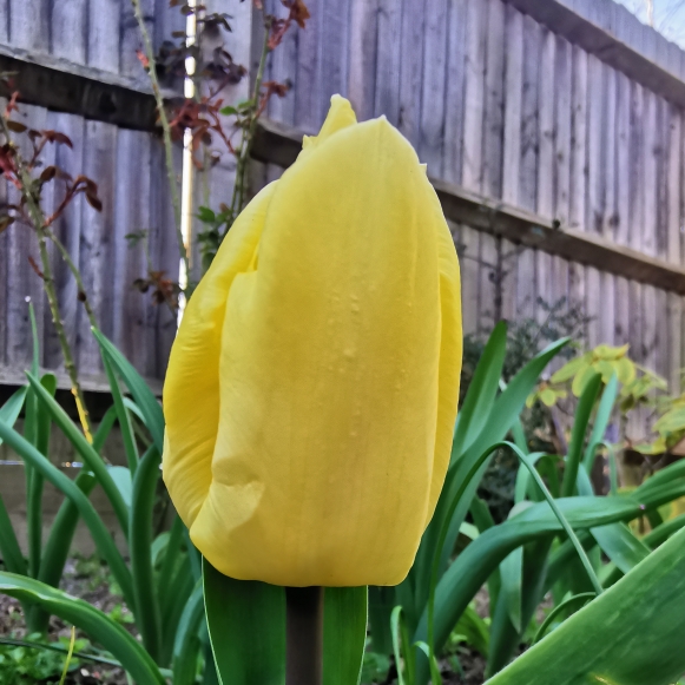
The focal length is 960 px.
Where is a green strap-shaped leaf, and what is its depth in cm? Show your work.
Location: (467, 461)
Edge pixels: (415, 605), (564, 338)
Span in pixels = √((564 − 415)² + (605 − 338)²) = 306 px
Actual span ≈ 17.0 cm
Depth = focal length × actual span ÷ span in pixels = 960 × 17.0 ÷ 306 = 53.3 cm
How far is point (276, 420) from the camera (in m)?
0.343
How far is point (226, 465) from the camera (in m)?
0.348
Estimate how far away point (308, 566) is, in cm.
34.9
